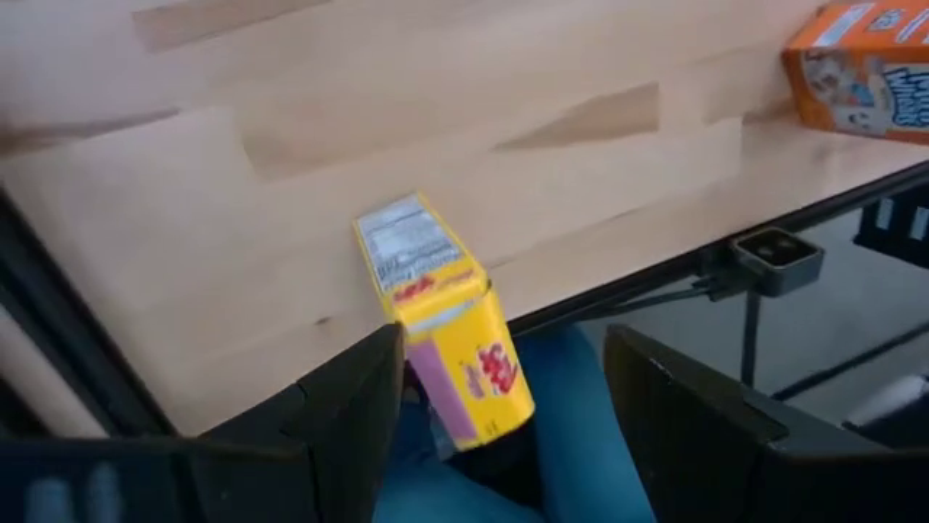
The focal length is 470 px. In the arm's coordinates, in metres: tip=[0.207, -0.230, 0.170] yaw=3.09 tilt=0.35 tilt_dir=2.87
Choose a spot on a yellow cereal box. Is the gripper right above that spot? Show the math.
Yellow cereal box: pixel (433, 288)
Going straight down, the gripper lands at: (377, 174)
Error right in the picture ≈ 0.000 m
Error up in the picture ≈ -0.016 m
Picture right, in the arm's axes = (cos(yaw), sin(yaw)) = (cos(3.09), sin(3.09)) = (-0.999, 0.052)
Picture up, in the arm's axes = (-sin(yaw), cos(yaw)) = (-0.052, -0.999)
Move = error right · picture right + error up · picture up = 0.000 · (-0.999, 0.052) + (-0.016) · (-0.052, -0.999) = (0.001, 0.016) m
Target = tip + move = (0.207, -0.230) + (0.001, 0.016) = (0.208, -0.214) m
Distance to move = √(0.001² + 0.016²) = 0.016 m
Lined up (within 0.02 m)? 0.016 < 0.02, so yes
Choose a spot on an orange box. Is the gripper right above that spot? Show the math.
Orange box: pixel (857, 57)
Going straight down, the gripper lands at: (377, 174)
Error right in the picture ≈ 0.277 m
Error up in the picture ≈ 0.060 m
Picture right, in the arm's axes = (cos(yaw), sin(yaw)) = (cos(3.09), sin(3.09)) = (-0.999, 0.052)
Picture up, in the arm's axes = (-sin(yaw), cos(yaw)) = (-0.052, -0.999)
Move = error right · picture right + error up · picture up = 0.277 · (-0.999, 0.052) + 0.060 · (-0.052, -0.999) = (-0.280, -0.046) m
Target = tip + move = (0.207, -0.230) + (-0.280, -0.046) = (-0.073, -0.276) m
Distance to move = √((-0.280)² + (-0.046)²) = 0.284 m
Lined up (within 0.02 m)? 0.284 ≥ 0.02, so no
